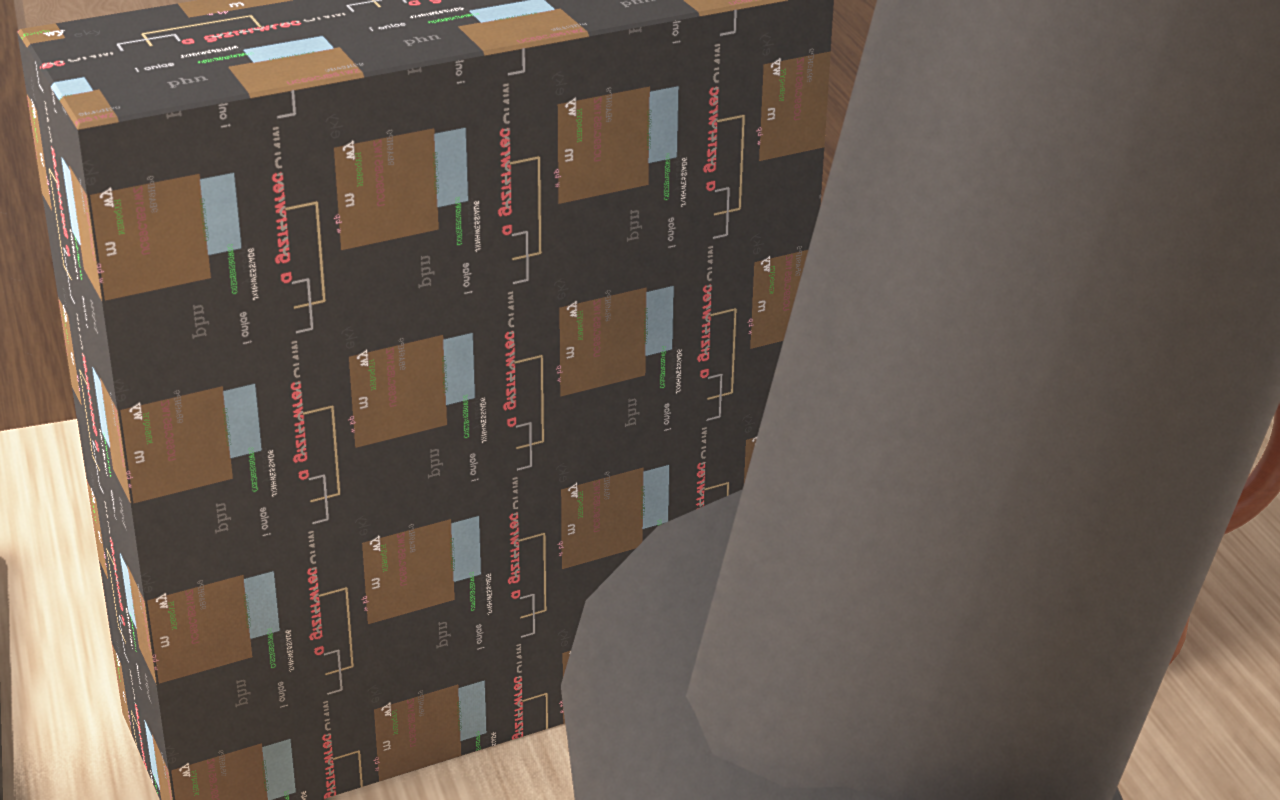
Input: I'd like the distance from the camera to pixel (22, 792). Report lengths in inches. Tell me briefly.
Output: Around 22.2 inches.
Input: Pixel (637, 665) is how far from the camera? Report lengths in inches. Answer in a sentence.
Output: The camera is 16.2 inches from pixel (637, 665).
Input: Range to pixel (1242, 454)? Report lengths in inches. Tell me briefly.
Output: Depth: 13.2 inches.
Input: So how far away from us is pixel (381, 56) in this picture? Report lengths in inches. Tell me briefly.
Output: Somewhere near 18.5 inches.
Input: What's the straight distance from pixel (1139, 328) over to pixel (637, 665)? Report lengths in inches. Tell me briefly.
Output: Close to 5.6 inches.
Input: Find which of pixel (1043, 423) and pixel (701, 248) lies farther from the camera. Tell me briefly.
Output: Farther: pixel (701, 248)
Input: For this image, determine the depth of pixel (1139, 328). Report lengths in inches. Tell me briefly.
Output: About 12.1 inches.
